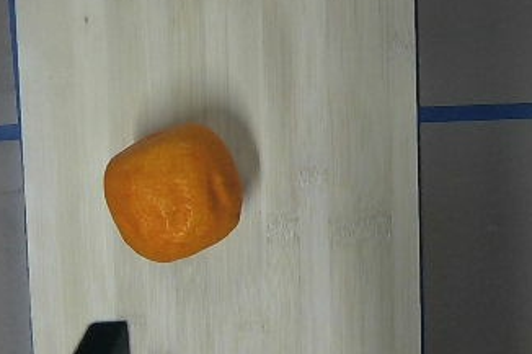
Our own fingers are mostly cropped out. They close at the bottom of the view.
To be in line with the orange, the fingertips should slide 3.0 inches left.
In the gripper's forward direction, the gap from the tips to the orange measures 9.3 inches.
